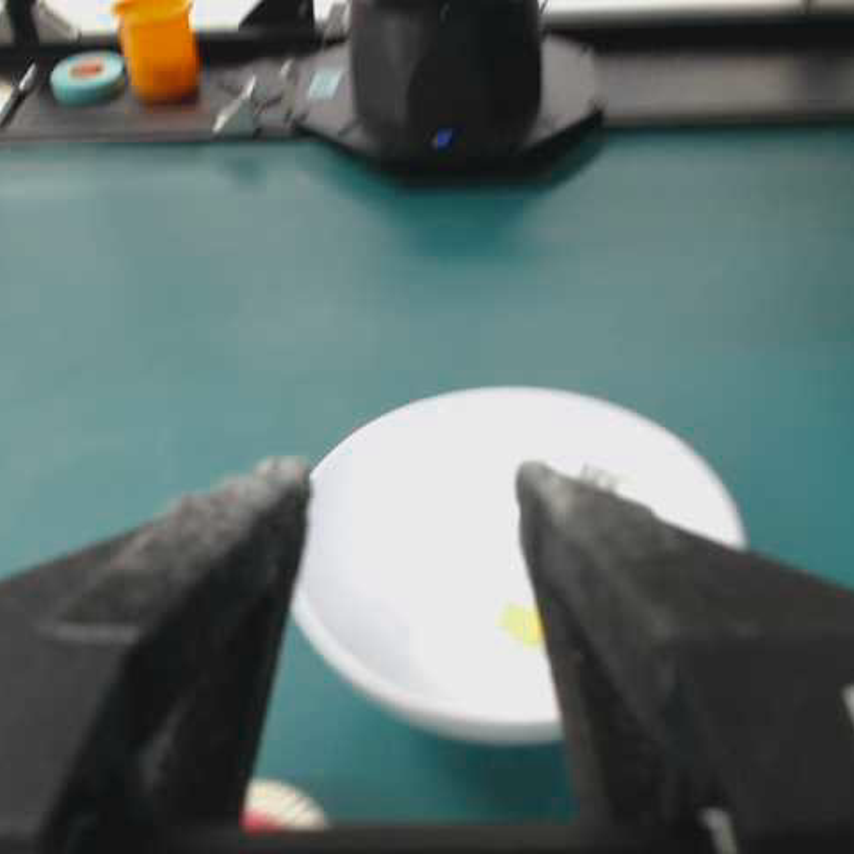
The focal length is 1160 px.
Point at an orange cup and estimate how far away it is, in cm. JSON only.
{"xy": [157, 47], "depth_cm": 78.6}
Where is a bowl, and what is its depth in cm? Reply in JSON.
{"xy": [456, 534], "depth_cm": 44.1}
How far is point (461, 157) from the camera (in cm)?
68.1
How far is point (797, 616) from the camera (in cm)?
9.2
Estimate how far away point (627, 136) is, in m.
0.730
